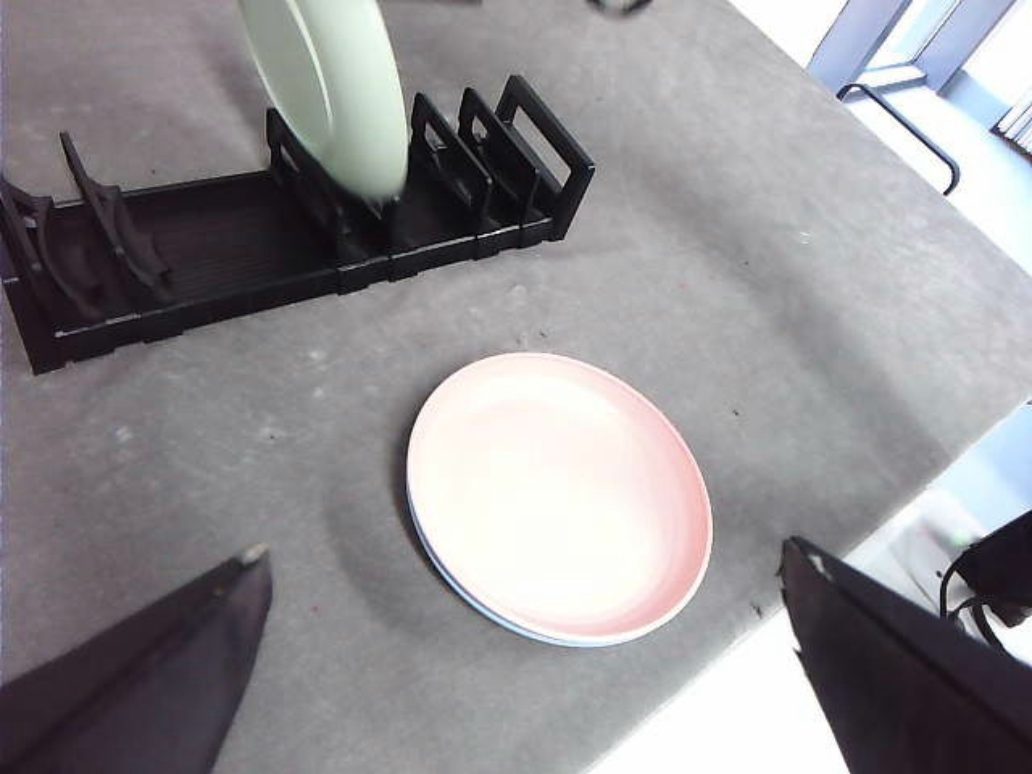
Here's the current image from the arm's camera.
Could you tell me the width of the pink plate at (557,492) (inches)?
Answer:
8.0 inches
